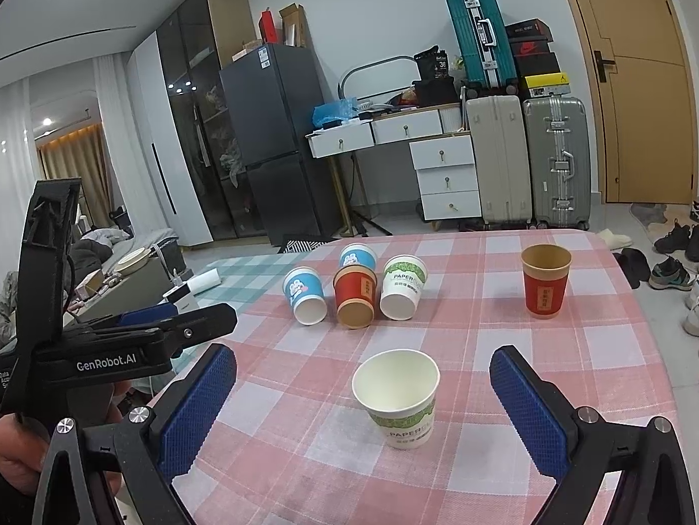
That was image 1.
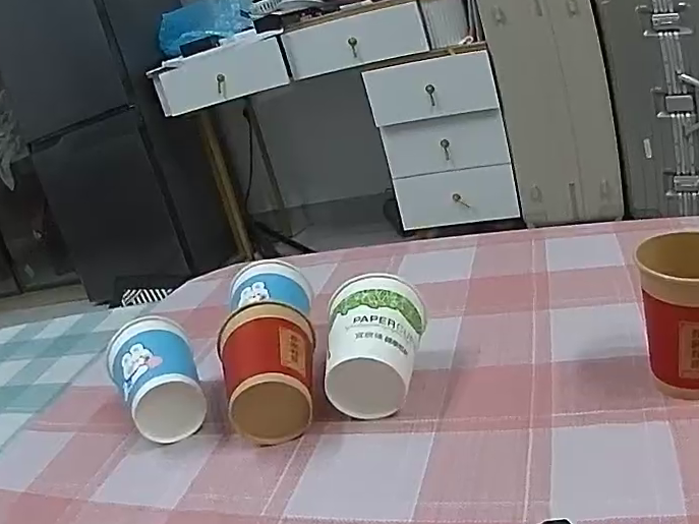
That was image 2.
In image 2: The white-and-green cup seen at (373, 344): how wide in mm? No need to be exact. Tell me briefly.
Best guess: 59 mm.
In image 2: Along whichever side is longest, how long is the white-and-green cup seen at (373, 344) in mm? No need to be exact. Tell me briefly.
I make the white-and-green cup seen at (373, 344) about 104 mm.
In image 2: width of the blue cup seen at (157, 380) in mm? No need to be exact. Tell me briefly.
Somewhere near 59 mm.
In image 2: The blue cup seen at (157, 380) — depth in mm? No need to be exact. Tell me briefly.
Roughly 437 mm.
